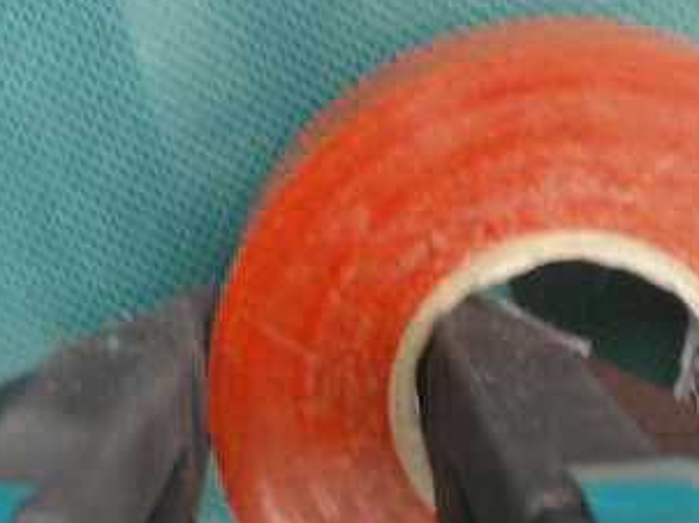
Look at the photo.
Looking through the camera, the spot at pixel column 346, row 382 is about 136 mm away.
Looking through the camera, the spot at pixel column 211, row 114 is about 166 mm away.
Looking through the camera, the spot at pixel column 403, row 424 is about 138 mm away.
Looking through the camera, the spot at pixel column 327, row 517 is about 141 mm away.
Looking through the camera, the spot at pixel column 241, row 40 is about 164 mm away.
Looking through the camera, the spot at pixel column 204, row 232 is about 169 mm away.
